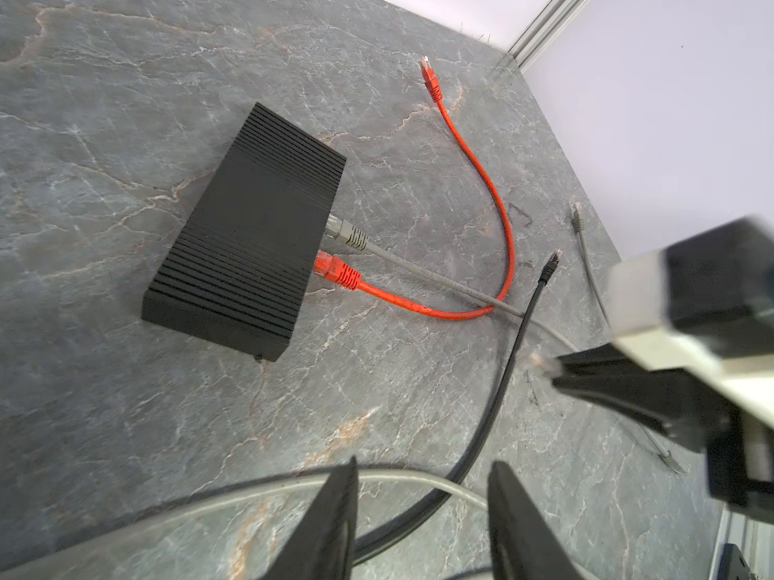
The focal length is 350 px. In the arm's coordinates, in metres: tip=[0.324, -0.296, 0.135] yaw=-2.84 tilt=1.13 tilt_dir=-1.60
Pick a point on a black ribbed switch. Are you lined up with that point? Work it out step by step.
Black ribbed switch: pixel (227, 290)
Where the gripper would land if it went straight down: (280, 505)
Gap right in the picture ≈ -0.051 m
Gap up in the picture ≈ 0.084 m
Picture right, in the arm's axes = (cos(yaw), sin(yaw)) = (cos(-2.84), sin(-2.84)) = (-0.955, -0.297)
Picture up, in the arm's axes = (-sin(yaw), cos(yaw)) = (0.297, -0.955)
Move = gap right × picture right + gap up × picture up = -0.051 × (-0.955, -0.297) + 0.084 × (0.297, -0.955) = (0.074, -0.065) m
Goal = tip + move = (0.324, -0.296) + (0.074, -0.065) = (0.398, -0.361) m
Distance to move = √(0.074² + (-0.065)²) = 0.098 m
Lined up (within 0.02 m)? 0.098 ≥ 0.02, so no
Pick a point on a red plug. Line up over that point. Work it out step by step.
Red plug: pixel (429, 76)
Where the gripper would land if it went straight down: (280, 505)
Gap right in the picture ≈ 0.085 m
Gap up in the picture ≈ 0.397 m
Picture right, in the arm's axes = (cos(yaw), sin(yaw)) = (cos(-2.84), sin(-2.84)) = (-0.955, -0.297)
Picture up, in the arm's axes = (-sin(yaw), cos(yaw)) = (0.297, -0.955)
Move = gap right × picture right + gap up × picture up = 0.085 × (-0.955, -0.297) + 0.397 × (0.297, -0.955) = (0.037, -0.404) m
Goal = tip + move = (0.324, -0.296) + (0.037, -0.404) = (0.361, -0.700) m
Distance to move = √(0.037² + (-0.404)²) = 0.406 m
Lined up before moving (within 0.02 m)? 0.406 ≥ 0.02, so no
